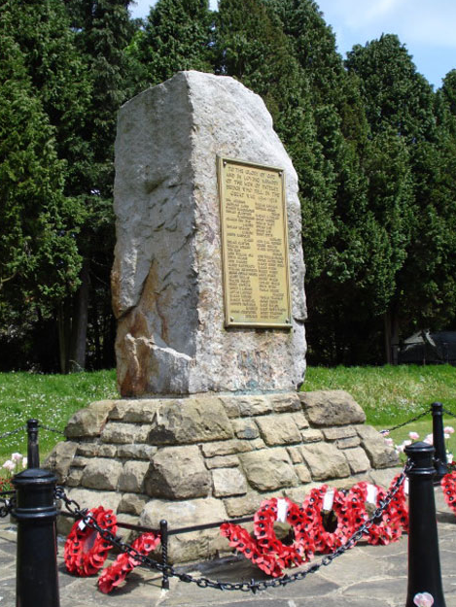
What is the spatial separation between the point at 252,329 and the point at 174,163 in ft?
5.26

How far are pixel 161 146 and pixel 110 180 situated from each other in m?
16.7

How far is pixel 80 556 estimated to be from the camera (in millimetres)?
4900

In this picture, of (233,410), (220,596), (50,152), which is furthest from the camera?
(50,152)

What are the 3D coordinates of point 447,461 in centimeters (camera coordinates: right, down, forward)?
(252, 181, 821)

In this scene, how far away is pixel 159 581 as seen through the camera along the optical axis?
4772 mm

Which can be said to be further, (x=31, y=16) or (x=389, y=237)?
(x=389, y=237)

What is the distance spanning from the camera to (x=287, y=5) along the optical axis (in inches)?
1125

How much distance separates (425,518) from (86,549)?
97.9 inches

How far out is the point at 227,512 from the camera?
5.24 m

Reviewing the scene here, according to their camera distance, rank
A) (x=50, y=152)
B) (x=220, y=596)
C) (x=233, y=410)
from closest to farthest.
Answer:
(x=220, y=596) < (x=233, y=410) < (x=50, y=152)

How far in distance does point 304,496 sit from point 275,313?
164cm

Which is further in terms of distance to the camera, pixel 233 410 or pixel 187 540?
pixel 233 410

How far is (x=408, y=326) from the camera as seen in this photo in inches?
1288

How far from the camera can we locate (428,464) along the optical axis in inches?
139

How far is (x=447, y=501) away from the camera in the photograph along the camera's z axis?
20.9 feet

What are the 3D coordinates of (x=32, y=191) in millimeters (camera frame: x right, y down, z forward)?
(-4914, -2812, 17908)

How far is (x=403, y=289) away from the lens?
27.1m

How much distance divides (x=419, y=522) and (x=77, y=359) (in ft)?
64.6

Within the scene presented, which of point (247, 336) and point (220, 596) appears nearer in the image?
point (220, 596)

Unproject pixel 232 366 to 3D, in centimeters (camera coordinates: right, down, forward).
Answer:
(4, 54, 609)

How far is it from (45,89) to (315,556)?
18.7 m

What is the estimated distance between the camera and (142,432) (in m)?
5.71
